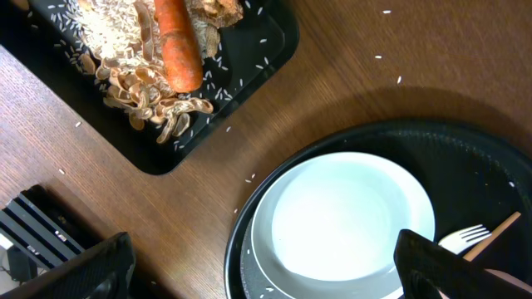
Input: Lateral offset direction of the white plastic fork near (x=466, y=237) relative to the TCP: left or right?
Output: right
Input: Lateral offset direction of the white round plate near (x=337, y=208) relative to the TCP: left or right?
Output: right
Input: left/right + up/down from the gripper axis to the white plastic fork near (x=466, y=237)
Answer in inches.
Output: 8.6in right, then 5.5in down
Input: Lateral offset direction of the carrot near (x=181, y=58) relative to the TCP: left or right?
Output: left
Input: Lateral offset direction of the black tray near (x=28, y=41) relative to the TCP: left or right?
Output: left
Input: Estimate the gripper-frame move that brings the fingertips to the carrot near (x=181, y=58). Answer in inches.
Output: 2.7in left, then 1.7in up, then 6.2in forward
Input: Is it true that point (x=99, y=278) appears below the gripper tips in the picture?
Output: yes
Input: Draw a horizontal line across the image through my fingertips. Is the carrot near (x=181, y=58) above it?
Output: yes
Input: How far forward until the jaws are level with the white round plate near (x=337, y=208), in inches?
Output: roughly 6.4in
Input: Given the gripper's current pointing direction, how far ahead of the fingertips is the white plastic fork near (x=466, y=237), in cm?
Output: roughly 14.9cm
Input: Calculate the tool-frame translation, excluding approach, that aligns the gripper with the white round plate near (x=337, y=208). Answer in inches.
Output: 3.0in right, then 4.3in down
